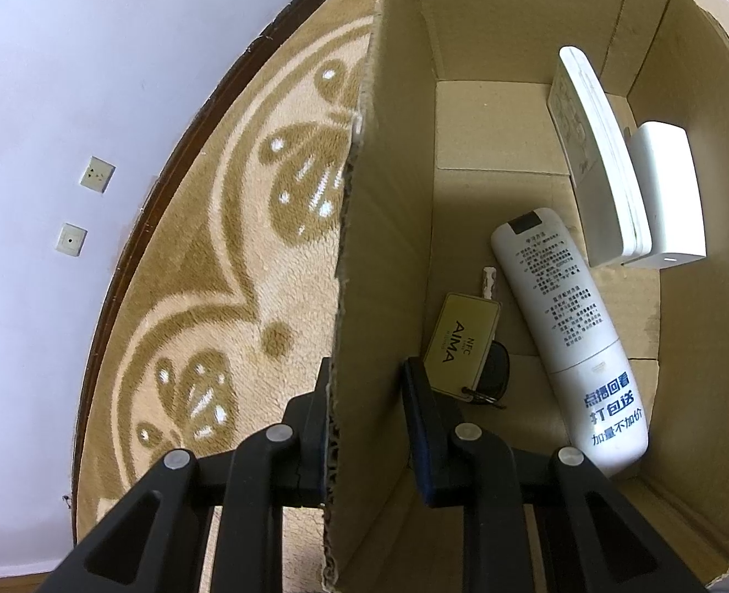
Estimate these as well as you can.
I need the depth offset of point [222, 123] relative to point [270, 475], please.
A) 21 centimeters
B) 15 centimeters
A) 21 centimeters

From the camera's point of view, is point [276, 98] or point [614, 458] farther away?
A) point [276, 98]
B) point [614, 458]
A) point [276, 98]

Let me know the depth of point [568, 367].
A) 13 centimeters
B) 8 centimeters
A) 13 centimeters

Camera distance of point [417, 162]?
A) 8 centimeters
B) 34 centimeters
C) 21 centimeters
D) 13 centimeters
D) 13 centimeters

